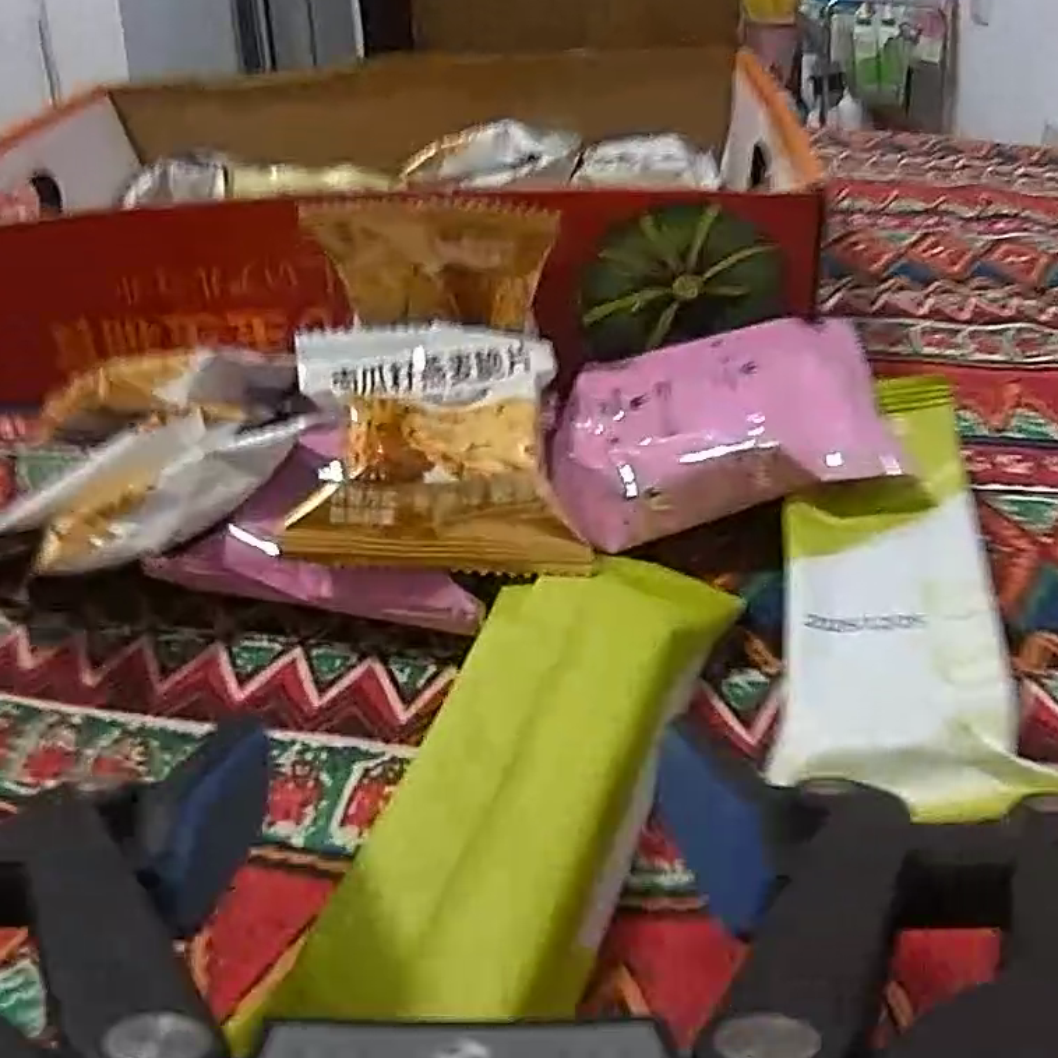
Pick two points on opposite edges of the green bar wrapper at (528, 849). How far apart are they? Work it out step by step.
Actual size: about 4.0 cm
Edges: (407, 773), (614, 903)
Size in pixels = sqrt((614 - 407)^2 + (903 - 773)^2) = 244 px
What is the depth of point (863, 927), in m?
0.069
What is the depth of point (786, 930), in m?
0.069
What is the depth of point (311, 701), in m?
0.213
